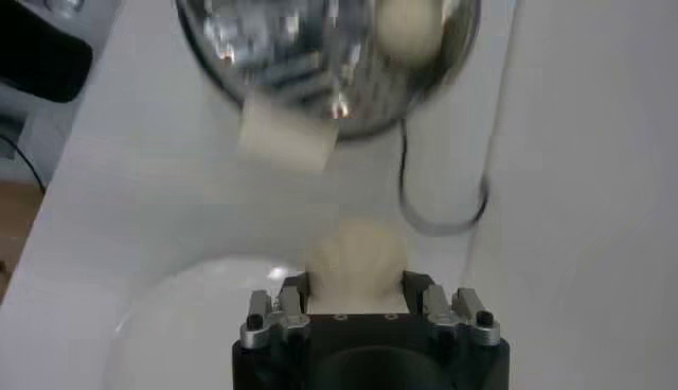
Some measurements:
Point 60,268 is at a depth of 419 mm.
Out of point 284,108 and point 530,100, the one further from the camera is point 530,100.
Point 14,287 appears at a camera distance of 405 mm.
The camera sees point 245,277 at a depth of 461 mm.
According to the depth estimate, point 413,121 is 563 mm from the camera.
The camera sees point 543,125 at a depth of 504 mm.
